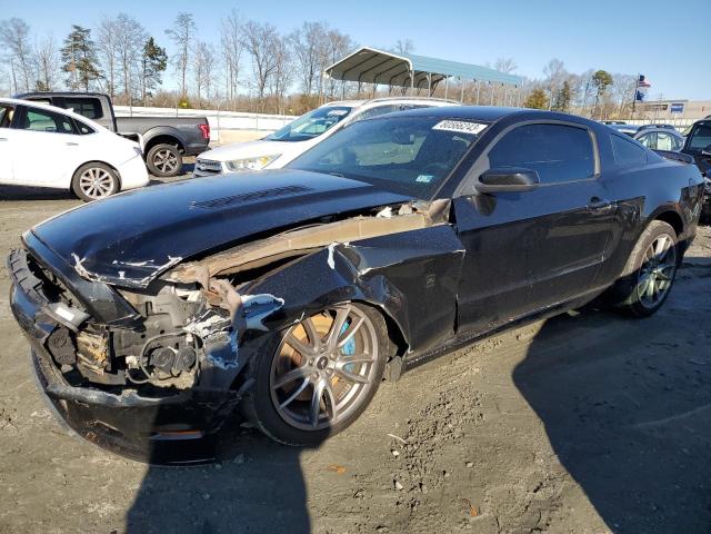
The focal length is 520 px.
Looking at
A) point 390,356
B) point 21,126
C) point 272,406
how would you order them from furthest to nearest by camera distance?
point 21,126 > point 390,356 > point 272,406

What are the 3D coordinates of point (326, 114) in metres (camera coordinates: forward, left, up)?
(8.70, 0.49, 2.56)

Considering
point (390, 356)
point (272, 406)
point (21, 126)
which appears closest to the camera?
point (272, 406)

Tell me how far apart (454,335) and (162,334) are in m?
1.61

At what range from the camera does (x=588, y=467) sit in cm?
254

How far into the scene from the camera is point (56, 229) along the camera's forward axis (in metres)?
2.64

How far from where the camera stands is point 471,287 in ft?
9.71

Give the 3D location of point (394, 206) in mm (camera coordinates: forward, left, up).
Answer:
(2838, -216, 331)

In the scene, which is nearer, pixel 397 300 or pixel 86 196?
pixel 397 300

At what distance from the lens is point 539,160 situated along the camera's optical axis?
11.4 ft

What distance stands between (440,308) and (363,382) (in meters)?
0.57

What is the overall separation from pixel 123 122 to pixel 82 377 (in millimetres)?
10836

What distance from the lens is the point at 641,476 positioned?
249 cm

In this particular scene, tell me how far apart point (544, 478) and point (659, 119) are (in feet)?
168

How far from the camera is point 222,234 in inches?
91.7

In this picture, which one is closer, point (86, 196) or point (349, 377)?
point (349, 377)

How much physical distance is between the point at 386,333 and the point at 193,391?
997 millimetres

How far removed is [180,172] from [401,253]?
37.3 ft

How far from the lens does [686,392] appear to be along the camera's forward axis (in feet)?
10.8

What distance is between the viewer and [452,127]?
338 cm

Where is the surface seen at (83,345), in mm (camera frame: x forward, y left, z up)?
(2227, 1166, -336)

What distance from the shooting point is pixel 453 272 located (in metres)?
2.83
